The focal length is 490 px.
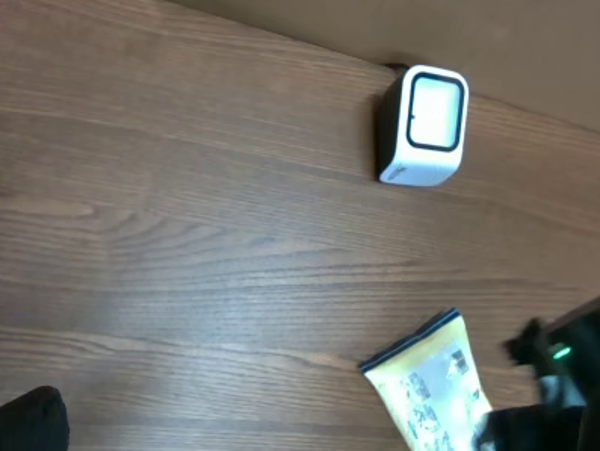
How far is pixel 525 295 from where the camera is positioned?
0.641 metres

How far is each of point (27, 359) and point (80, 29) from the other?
13.34 inches

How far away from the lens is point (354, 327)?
0.550 m

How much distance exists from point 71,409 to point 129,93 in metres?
0.320

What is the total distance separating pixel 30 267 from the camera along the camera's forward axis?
0.459 meters

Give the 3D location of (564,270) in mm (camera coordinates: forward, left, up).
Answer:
(675, -373, -63)

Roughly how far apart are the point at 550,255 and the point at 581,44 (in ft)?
0.900

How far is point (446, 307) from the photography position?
59.7 cm

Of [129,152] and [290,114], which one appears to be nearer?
[129,152]

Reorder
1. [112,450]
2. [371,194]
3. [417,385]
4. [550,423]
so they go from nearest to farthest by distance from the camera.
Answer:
[550,423] < [112,450] < [417,385] < [371,194]

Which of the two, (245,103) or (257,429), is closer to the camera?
(257,429)

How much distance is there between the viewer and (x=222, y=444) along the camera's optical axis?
0.475 m

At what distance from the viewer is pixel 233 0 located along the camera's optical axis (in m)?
0.568

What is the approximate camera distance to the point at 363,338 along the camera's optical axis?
0.551 metres

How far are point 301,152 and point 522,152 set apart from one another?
0.339 metres

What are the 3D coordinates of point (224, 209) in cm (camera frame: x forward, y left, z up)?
(53.4, 8.1, 1.7)

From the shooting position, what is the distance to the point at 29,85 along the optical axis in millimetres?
499

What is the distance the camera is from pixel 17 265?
456 mm

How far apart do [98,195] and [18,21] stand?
0.198 m

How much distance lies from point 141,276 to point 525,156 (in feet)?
1.791

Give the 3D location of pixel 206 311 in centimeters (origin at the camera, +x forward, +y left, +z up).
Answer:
(50.2, 9.5, -8.7)

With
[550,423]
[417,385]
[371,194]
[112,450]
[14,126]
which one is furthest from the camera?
[371,194]

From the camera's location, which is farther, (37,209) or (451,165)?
(451,165)
